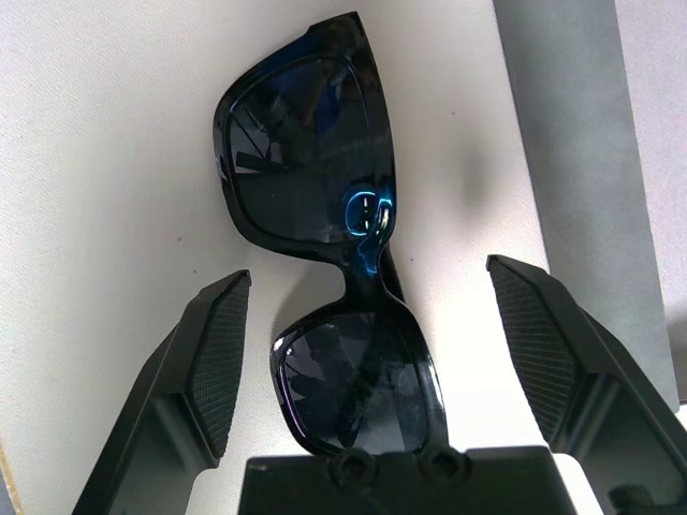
- Quick check: how far is the spot at pixel (x=229, y=258) from the black sunglasses @ (x=311, y=151)?
1) 0.08 metres
2) 0.05 metres
- 2
- What's the range from the camera to the black sunglasses @ (x=311, y=151)?
1) 0.20 metres
2) 0.13 metres
3) 0.33 metres
4) 0.54 metres
- 2
- Which is nearer to us in this shot, the spot at pixel (x=601, y=391) or the spot at pixel (x=652, y=32)?
1) the spot at pixel (x=652, y=32)
2) the spot at pixel (x=601, y=391)
- 2
- Depth of the spot at pixel (x=425, y=207) from the viewer?
1) 0.15 metres
2) 0.30 metres
3) 0.07 metres
4) 0.61 metres
- 1
- Of the spot at pixel (x=472, y=186) and the spot at pixel (x=334, y=220), which sits deeper in the scene?
1) the spot at pixel (x=334, y=220)
2) the spot at pixel (x=472, y=186)
- 2
- How far from the spot at pixel (x=334, y=220) is the spot at pixel (x=72, y=248)?
1) 0.08 metres
2) 0.15 metres
- 1
- Find the depth of the spot at pixel (x=72, y=248).
1) 0.13 metres
2) 0.07 metres
- 1
